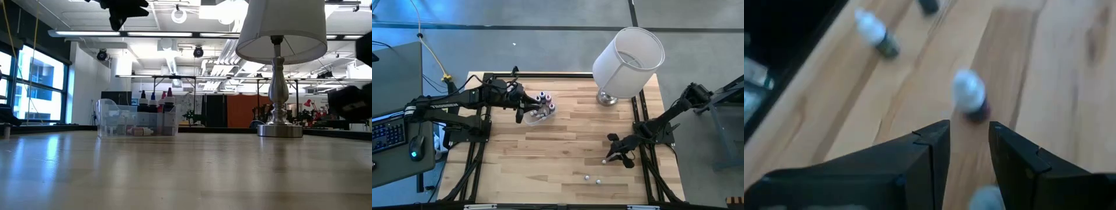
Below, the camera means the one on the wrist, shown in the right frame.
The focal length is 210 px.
What's the lateral misalignment of the whitish bottle at (986, 199) relative to the jaws? Round it. Answer: Just about 1 cm to the right.
My hand camera: how far up or down to the whitish bottle at (986, 199) from my aim? Round it. Answer: A correction of 4 cm down.
